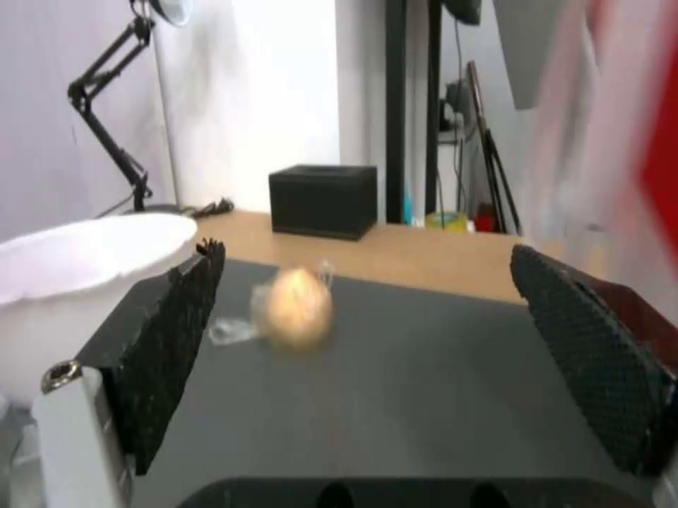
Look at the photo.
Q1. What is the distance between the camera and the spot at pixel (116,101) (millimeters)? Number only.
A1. 937

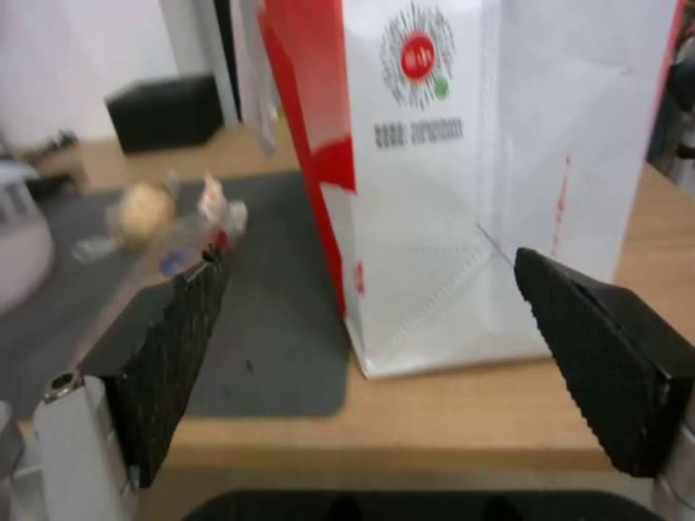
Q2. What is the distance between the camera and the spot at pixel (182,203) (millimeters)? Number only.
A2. 597

